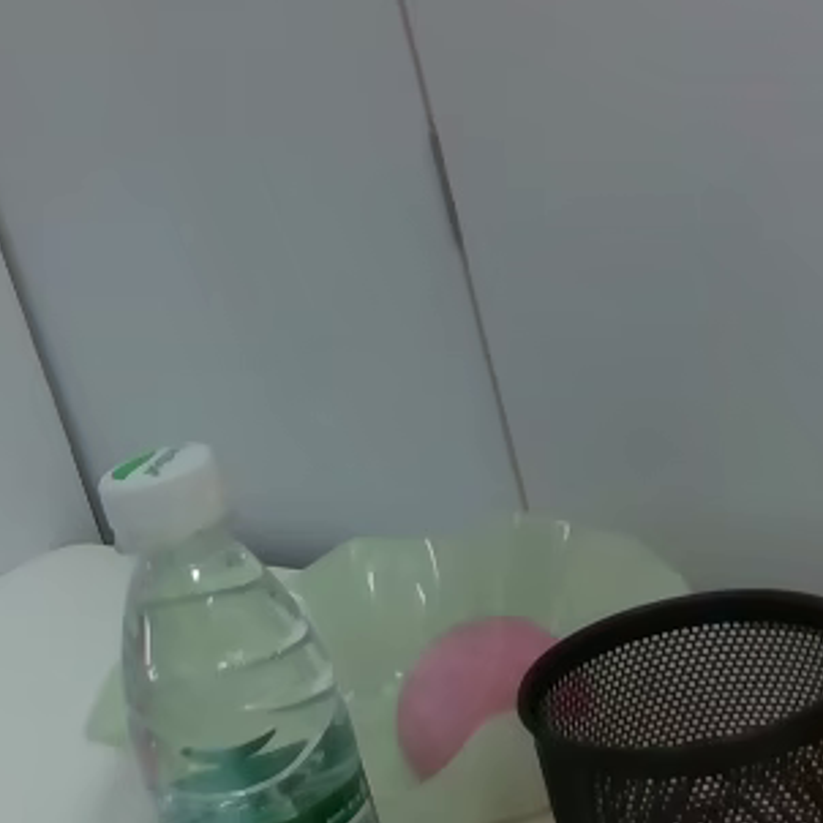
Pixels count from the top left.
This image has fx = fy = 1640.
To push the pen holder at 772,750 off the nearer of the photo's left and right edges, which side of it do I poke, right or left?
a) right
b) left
b
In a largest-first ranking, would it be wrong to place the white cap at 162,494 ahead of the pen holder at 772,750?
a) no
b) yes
b
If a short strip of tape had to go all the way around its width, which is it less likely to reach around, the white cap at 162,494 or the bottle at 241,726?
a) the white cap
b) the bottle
b
